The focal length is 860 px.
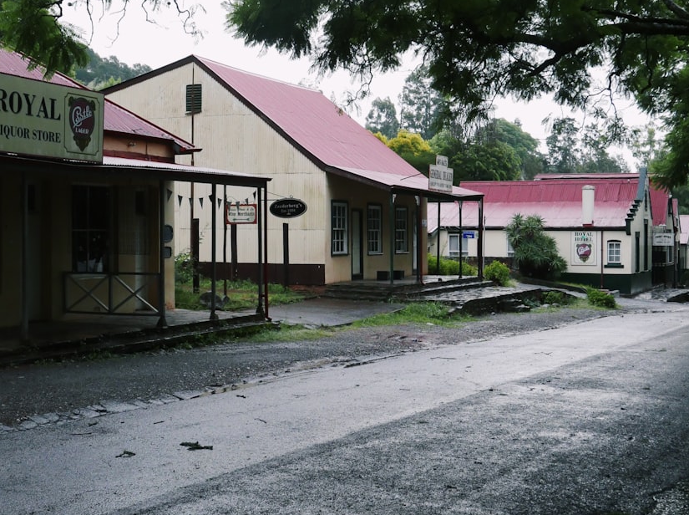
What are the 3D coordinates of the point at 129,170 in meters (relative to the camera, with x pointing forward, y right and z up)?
(12.73, -3.19, 1.30)

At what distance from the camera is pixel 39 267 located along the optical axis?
14786mm

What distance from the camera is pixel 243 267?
25.3m

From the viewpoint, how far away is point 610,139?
10.7m

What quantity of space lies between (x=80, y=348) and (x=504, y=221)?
107 feet

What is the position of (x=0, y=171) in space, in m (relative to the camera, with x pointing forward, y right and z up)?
(13.50, -5.44, 1.35)

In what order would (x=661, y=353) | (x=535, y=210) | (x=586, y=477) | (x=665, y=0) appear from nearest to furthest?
(x=586, y=477), (x=665, y=0), (x=661, y=353), (x=535, y=210)

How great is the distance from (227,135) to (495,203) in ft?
72.3

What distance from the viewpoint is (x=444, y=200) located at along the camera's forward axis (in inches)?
1126

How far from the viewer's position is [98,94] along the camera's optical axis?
42.5 ft

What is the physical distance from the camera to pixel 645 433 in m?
7.79

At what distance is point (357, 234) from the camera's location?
26.5 meters

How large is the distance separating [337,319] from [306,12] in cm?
1136

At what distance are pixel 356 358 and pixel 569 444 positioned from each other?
6.48 meters

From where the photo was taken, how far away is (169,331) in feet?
46.5

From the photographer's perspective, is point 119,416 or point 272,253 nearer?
point 119,416

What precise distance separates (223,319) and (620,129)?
7.94 metres

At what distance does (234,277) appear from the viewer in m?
24.5

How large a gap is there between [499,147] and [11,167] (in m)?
50.0

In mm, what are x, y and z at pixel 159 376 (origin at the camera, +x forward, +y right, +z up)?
(10988, -2357, -1519)

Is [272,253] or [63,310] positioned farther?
[272,253]

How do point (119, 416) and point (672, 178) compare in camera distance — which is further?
point (672, 178)

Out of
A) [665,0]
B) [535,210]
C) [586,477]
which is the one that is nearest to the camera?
[586,477]
